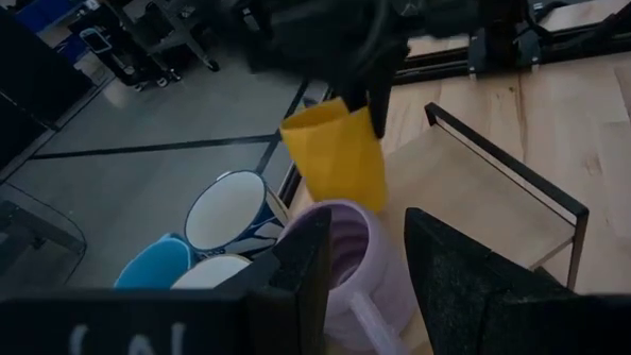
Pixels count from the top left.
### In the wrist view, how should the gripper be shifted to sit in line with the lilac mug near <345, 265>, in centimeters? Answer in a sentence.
Along its own axes, the gripper should go toward the lilac mug near <345, 265> by 0.8 centimeters left and 12.0 centimeters down.

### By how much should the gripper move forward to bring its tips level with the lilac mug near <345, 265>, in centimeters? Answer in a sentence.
Ignoring sideways offset, the lilac mug near <345, 265> is ahead of the fingertips along the gripper's pointing direction by 14.6 centimeters.

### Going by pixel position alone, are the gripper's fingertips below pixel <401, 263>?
No.

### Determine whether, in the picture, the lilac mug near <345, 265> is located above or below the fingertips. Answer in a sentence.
In the picture, the lilac mug near <345, 265> is below the fingertips.

